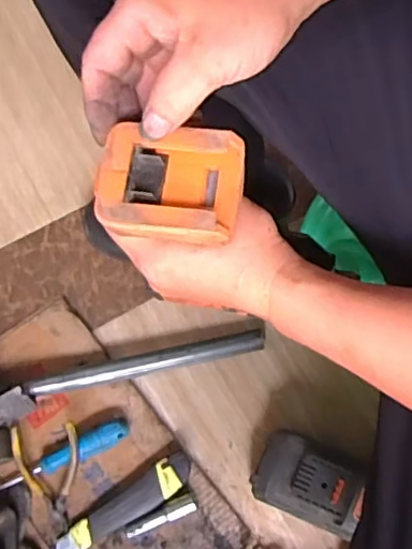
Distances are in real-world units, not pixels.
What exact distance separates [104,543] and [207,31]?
53.3 cm

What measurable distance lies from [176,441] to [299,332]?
0.37 m

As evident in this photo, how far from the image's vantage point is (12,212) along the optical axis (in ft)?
2.63

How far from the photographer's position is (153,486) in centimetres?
64.2

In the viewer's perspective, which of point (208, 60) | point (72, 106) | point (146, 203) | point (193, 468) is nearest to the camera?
point (208, 60)

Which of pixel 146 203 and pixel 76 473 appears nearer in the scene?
pixel 146 203

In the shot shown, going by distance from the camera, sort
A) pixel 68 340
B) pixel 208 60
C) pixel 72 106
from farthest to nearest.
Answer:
pixel 72 106
pixel 68 340
pixel 208 60

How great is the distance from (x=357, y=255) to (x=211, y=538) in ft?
1.13

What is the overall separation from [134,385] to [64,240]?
0.674 feet

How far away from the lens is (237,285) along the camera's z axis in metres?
0.36

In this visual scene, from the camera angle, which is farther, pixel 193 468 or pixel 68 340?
pixel 68 340

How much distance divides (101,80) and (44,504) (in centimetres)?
48.7

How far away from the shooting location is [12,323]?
0.75 m

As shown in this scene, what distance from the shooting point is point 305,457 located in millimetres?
588

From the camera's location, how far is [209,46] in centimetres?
31.1

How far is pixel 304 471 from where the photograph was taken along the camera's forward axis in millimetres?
582

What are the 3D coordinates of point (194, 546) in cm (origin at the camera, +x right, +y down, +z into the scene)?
(-1.2, 29.1, 63.3)

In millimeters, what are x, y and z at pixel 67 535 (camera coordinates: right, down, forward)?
(-145, 277, 644)

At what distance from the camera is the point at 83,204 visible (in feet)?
2.62

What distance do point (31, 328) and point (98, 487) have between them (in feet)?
0.66

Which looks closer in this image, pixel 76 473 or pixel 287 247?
pixel 287 247

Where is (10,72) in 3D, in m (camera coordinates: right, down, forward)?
(-0.255, -0.265, 0.878)

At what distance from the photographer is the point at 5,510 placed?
2.095 feet
